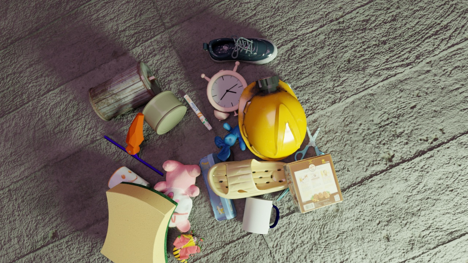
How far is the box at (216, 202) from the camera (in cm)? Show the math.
Opposite edges: (208, 154), (227, 219)
Physical size across the line of sight ~ 21.1 cm
Apparent size = sqrt((227 - 208)**2 + (219 - 154)**2) = 68 px
Focal length ~ 340 px
Depth = focal length * physical size / apparent size = 340 * 21.1 / 68 = 105.5 cm
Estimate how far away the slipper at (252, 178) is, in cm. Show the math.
Opposite edges: (208, 183), (284, 174)
Physical size across the line of sight ~ 22.3 cm
Apparent size = sqrt((284 - 208)**2 + (183 - 174)**2) = 77 px
Depth = focal length * physical size / apparent size = 340 * 22.3 / 77 = 98.5 cm
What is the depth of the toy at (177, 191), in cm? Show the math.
Opposite edges: (187, 164), (170, 227)
Physical size across the line of sight ~ 20.4 cm
Apparent size = sqrt((187 - 170)**2 + (227 - 164)**2) = 65 px
Depth = focal length * physical size / apparent size = 340 * 20.4 / 65 = 106.7 cm
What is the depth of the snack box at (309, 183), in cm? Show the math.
Opposite edges: (306, 158), (319, 208)
Physical size across the line of sight ~ 15.1 cm
Apparent size = sqrt((319 - 306)**2 + (208 - 158)**2) = 52 px
Depth = focal length * physical size / apparent size = 340 * 15.1 / 52 = 98.7 cm
